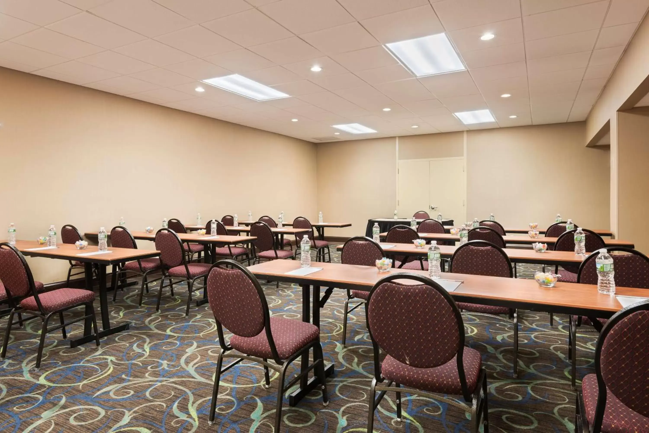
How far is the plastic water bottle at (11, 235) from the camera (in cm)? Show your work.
Opposite edges: (11, 223), (11, 244)
Real size ~ 25.4 cm
Apparent size = 244 - 223 = 21 px
Focal length ~ 380 px
Distance from the camera = focal length * real size / apparent size = 380 * 25.4 / 21 = 459.6 cm
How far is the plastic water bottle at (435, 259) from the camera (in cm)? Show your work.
Opposite edges: (433, 240), (435, 279)
Real size ~ 26.2 cm
Apparent size = sqrt((435 - 433)**2 + (279 - 240)**2) = 39 px
Distance from the camera = focal length * real size / apparent size = 380 * 26.2 / 39 = 255.3 cm
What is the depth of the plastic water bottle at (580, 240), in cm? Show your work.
Opposite edges: (579, 227), (580, 255)
Real size ~ 27.2 cm
Apparent size = sqrt((580 - 579)**2 + (255 - 227)**2) = 28 px
Distance from the camera = focal length * real size / apparent size = 380 * 27.2 / 28 = 369.1 cm
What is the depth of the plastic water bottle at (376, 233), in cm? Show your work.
Opposite edges: (376, 222), (376, 242)
Real size ~ 24.2 cm
Apparent size = 242 - 222 = 20 px
Distance from the camera = focal length * real size / apparent size = 380 * 24.2 / 20 = 459.8 cm
